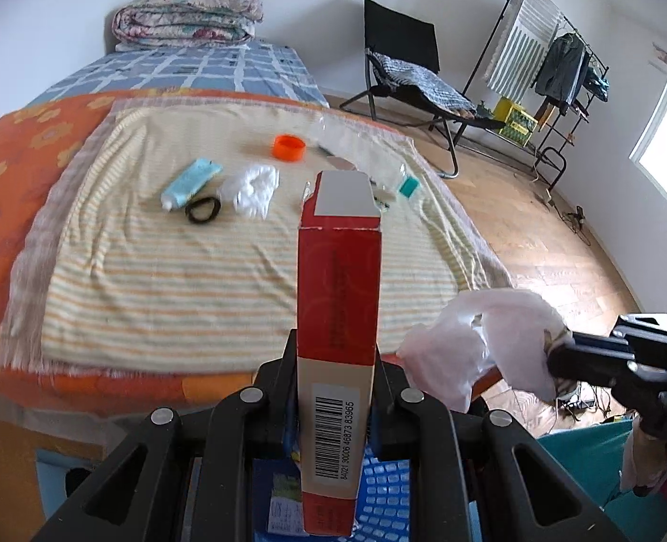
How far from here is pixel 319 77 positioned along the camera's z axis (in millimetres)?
1616

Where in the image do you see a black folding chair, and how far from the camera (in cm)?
(402, 34), 127.2 cm

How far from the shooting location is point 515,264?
1.07m

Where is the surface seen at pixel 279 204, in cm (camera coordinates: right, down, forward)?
(-6.1, -7.6, 32.8)

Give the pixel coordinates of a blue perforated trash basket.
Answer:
(367, 526)

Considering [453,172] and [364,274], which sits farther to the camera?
[453,172]

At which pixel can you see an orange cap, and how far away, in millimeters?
(289, 147), 405 millimeters

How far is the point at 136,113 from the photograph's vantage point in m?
0.36

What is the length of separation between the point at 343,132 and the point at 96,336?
51.6 centimetres

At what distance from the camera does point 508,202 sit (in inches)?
58.56

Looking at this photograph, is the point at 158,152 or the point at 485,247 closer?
the point at 158,152

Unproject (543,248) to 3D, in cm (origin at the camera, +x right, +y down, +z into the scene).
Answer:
(113.8, -11.8, 129.4)

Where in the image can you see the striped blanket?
(177, 270)

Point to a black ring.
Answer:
[204,209]

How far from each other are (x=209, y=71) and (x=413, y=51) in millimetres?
1234

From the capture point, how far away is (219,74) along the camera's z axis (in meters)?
0.69

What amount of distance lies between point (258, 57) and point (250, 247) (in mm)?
1129

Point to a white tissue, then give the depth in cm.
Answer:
[254,191], 29.9 cm

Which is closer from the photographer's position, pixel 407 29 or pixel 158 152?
pixel 158 152

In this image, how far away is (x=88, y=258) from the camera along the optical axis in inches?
7.76

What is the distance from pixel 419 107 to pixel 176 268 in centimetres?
121.7

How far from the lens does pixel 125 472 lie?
43mm

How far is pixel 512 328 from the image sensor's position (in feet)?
0.40
